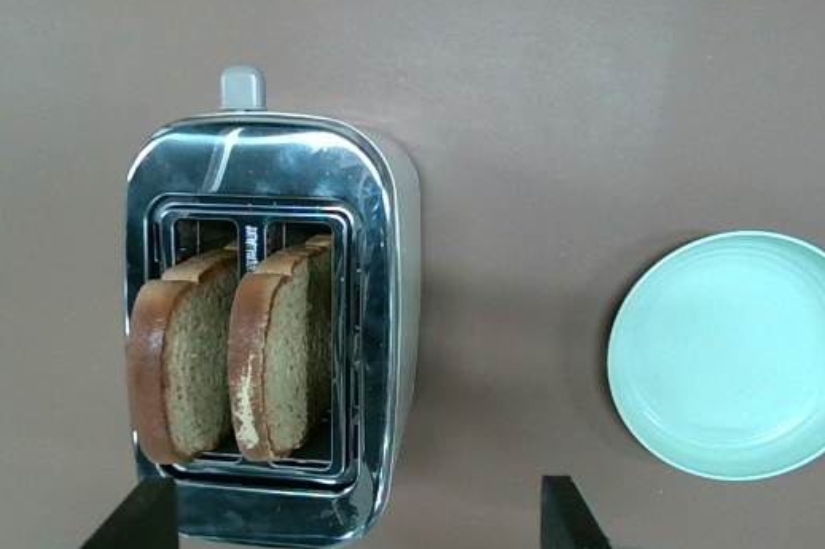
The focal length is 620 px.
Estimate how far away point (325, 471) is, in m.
0.35
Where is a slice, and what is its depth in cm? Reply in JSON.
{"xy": [177, 350], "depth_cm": 30.7}
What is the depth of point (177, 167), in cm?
32.5
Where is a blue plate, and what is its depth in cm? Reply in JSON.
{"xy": [742, 349], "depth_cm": 48.4}
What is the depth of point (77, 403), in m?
0.56
